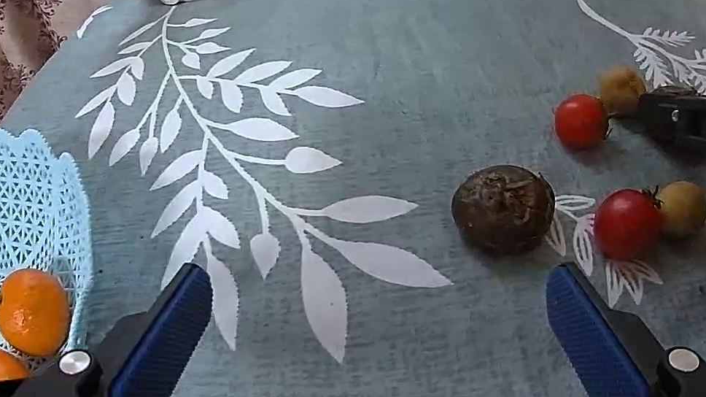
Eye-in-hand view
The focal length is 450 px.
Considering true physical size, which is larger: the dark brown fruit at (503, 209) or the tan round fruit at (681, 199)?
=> the dark brown fruit
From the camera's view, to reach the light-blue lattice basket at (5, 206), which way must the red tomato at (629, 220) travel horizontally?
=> left
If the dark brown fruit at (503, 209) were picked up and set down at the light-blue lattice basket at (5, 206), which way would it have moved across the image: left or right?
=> left
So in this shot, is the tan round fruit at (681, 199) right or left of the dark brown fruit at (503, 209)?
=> right
